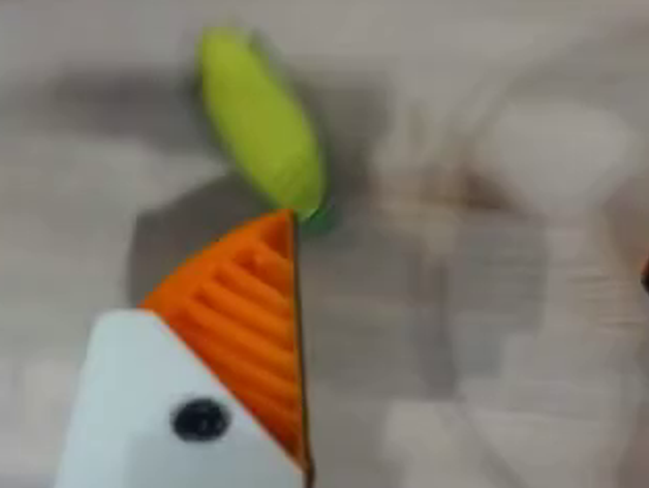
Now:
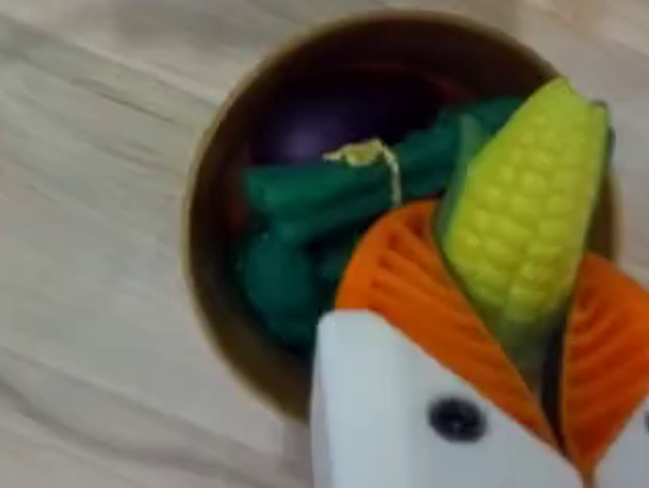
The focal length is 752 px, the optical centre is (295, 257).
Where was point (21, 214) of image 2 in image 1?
out of view
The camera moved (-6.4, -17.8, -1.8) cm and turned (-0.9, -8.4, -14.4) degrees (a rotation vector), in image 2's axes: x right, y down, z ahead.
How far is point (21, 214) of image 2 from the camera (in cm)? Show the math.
In image 1: out of view, so can't triangulate
Depth by eye ≈ 35.4 cm
